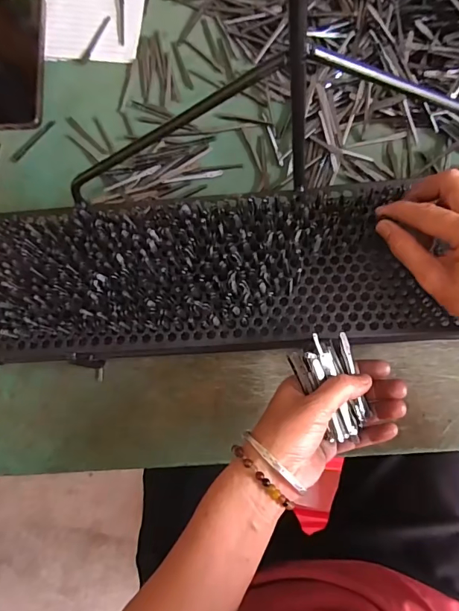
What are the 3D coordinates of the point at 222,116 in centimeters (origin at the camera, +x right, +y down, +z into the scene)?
(-0.6, -21.2, 49.7)

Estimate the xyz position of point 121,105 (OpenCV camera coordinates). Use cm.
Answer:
(-12.4, -23.1, 52.2)

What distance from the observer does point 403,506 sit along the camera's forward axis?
0.417 m

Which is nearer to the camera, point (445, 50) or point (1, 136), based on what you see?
point (445, 50)

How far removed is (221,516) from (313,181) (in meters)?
0.339

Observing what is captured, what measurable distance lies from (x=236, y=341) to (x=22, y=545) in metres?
1.032

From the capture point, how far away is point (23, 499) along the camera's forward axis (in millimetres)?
1067

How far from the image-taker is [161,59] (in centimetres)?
52.5

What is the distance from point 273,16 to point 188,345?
0.392 metres

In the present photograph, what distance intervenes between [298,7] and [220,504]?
298mm

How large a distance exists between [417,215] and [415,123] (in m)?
0.199

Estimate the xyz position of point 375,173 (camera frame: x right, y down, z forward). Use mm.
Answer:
(156, -139, 450)

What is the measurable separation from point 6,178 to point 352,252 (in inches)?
16.13

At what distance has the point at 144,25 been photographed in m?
0.539

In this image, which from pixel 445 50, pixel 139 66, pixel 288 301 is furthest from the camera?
pixel 139 66

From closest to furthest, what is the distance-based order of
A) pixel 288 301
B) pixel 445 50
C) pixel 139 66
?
1. pixel 288 301
2. pixel 445 50
3. pixel 139 66

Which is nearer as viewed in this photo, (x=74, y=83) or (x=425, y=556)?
(x=425, y=556)

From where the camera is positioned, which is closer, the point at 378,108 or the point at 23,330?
the point at 23,330

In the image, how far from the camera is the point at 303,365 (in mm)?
323

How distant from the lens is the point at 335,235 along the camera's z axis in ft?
1.235

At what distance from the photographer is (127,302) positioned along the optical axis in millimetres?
383

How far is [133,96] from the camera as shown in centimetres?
51.9

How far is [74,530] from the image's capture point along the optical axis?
1039mm
